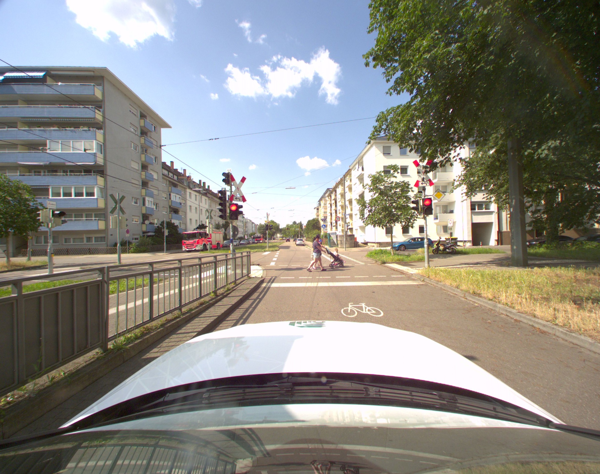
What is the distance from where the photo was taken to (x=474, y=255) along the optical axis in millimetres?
14635

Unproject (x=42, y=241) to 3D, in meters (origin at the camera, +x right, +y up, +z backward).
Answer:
(-32.92, -0.74, -28.20)

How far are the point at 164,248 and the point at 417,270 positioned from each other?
116 ft

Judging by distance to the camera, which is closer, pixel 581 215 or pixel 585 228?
pixel 581 215

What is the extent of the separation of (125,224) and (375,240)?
27509 millimetres

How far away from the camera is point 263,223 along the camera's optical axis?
88.9ft

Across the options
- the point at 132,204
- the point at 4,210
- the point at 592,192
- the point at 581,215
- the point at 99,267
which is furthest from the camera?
the point at 132,204

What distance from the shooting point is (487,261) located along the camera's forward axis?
10758 millimetres

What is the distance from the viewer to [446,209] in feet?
104

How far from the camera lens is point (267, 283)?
295 inches

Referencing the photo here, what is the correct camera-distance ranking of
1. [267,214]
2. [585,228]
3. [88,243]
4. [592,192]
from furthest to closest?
[88,243] > [267,214] > [585,228] > [592,192]

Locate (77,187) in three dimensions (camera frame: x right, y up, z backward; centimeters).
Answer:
(-2754, 574, -2723)

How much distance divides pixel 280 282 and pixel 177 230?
3829cm

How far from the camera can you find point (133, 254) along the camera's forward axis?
89.3 ft

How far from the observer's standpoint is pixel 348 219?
47.0 metres

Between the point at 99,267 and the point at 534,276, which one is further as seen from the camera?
the point at 534,276

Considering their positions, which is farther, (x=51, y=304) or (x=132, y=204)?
(x=132, y=204)

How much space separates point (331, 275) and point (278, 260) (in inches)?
271

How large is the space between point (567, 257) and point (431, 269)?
8042 millimetres

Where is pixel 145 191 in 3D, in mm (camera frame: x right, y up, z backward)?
(-24710, 6711, -34979)

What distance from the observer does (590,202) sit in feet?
31.6

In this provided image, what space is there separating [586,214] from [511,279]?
10058 millimetres

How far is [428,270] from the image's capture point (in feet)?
25.2
